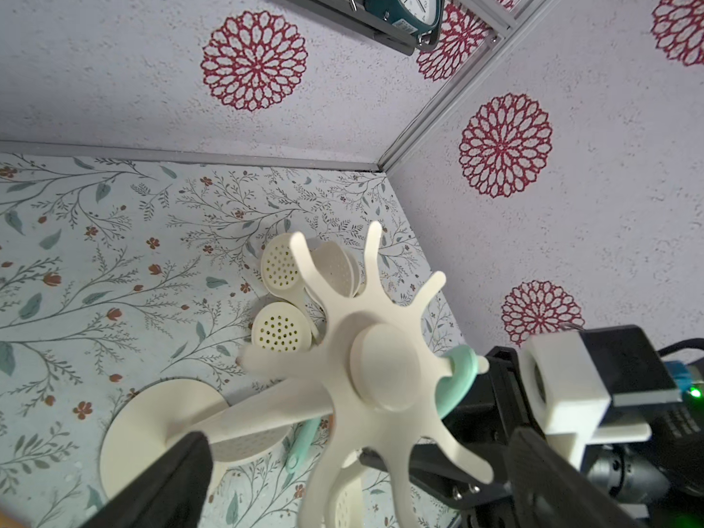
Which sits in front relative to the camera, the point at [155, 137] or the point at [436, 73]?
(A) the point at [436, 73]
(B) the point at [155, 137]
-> (B) the point at [155, 137]
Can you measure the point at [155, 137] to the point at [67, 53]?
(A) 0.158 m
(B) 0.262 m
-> (A) 0.158 m
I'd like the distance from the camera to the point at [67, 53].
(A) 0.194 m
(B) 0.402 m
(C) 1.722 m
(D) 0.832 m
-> (B) 0.402 m
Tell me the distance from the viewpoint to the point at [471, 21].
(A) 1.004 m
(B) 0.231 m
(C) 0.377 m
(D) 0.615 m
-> (D) 0.615 m
